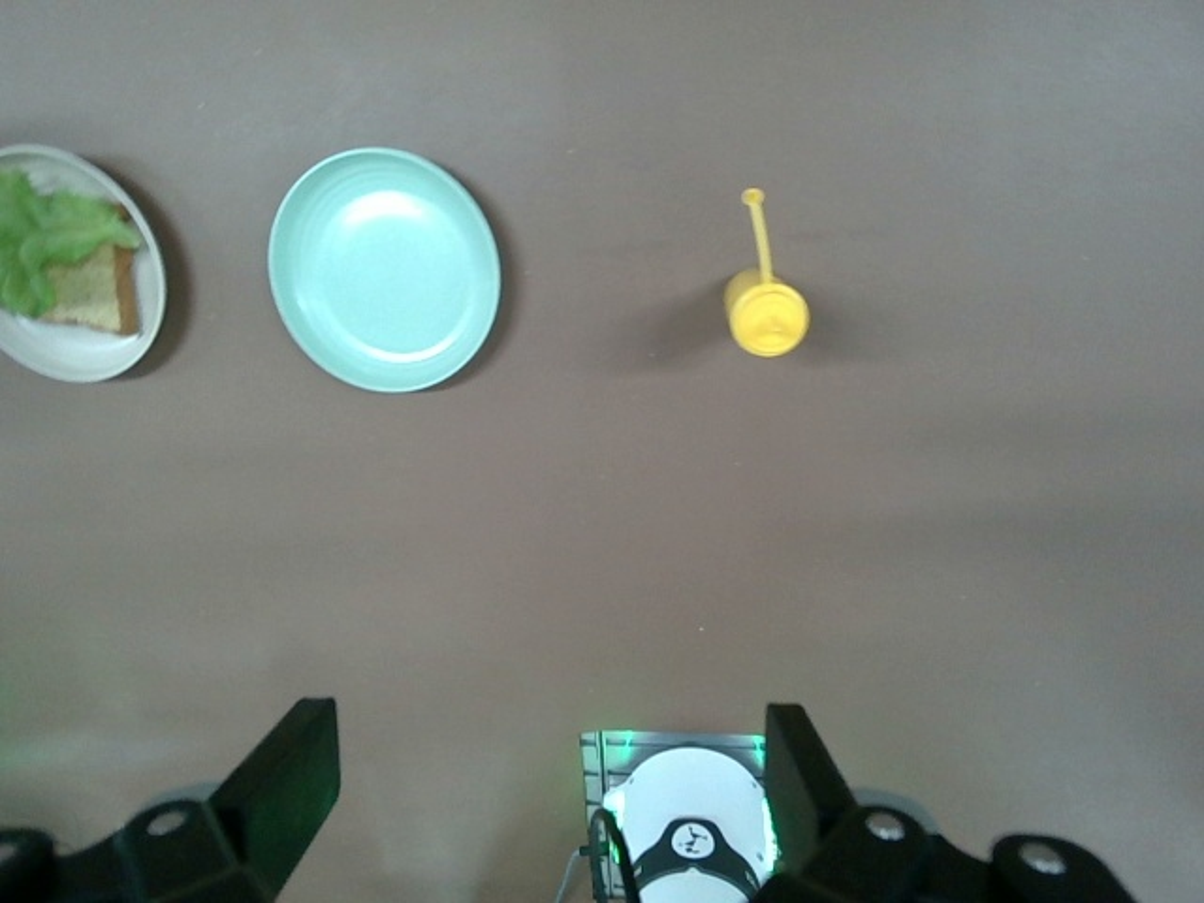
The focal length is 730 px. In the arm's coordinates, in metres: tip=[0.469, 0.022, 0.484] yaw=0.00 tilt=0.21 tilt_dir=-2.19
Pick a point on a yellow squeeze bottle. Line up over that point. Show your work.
Yellow squeeze bottle: pixel (766, 311)
Where the gripper would land: (656, 366)
Error right in the image ≈ 0.075 m
Error up in the image ≈ 0.061 m
Image right, in the arm's axes = (cos(yaw), sin(yaw)) = (cos(0.00), sin(0.00)) = (1.000, 0.000)
Image up, in the arm's axes = (-sin(yaw), cos(yaw)) = (0.000, 1.000)
Move = error right × image right + error up × image up = 0.075 × (1.000, 0.000) + 0.061 × (0.000, 1.000) = (0.075, 0.061) m
Target = tip + move = (0.469, 0.022) + (0.075, 0.061) = (0.544, 0.083) m
Distance to move = √(0.075² + 0.061²) = 0.097 m
Lined up before moving (within 0.02 m)? 0.097 ≥ 0.02, so no
